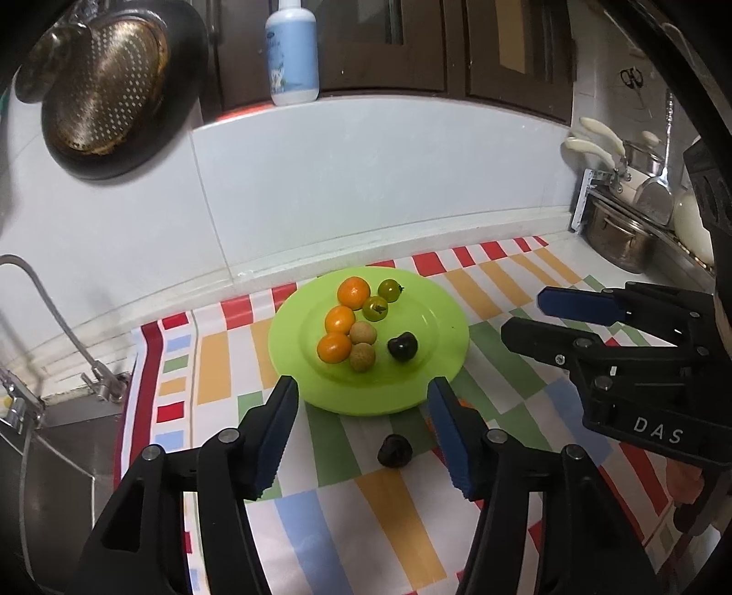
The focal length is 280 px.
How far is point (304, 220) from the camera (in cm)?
34.2
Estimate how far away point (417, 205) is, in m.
0.39
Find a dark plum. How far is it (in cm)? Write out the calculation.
Location: (402, 346)
Endpoints: (391, 354), (417, 341)
Apparent size = √((417 - 391)² + (354 - 341)²) = 29 px
Actual size ≈ 2.9 cm
Distance from the camera = focal length × actual size / apparent size = 280 × 2.9 / 29 = 28.0 cm
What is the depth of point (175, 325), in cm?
32.8
